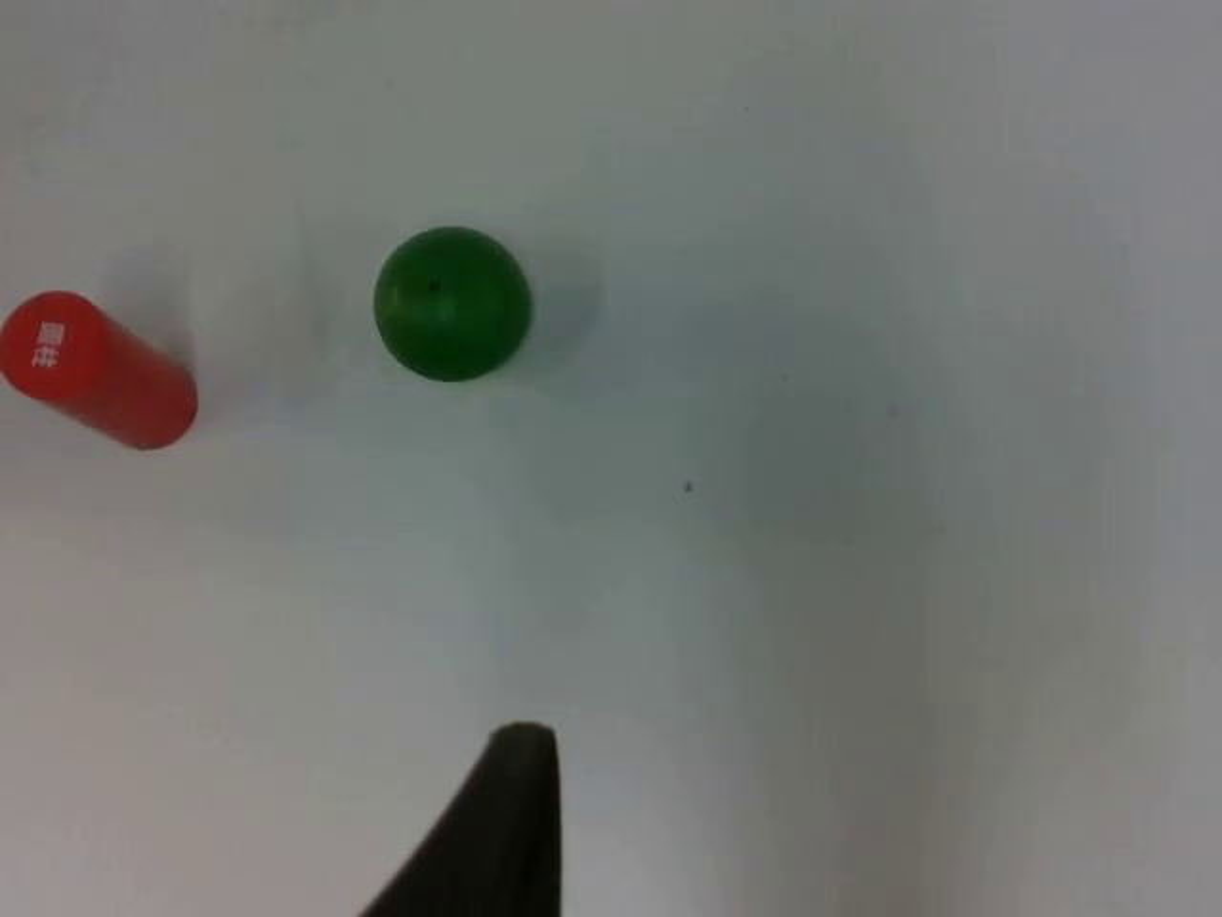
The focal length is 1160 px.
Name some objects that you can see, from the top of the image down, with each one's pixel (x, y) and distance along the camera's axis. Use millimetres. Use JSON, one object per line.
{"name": "green ball", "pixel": [453, 304], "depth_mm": 312}
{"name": "red cylinder", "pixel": [60, 350], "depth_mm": 293}

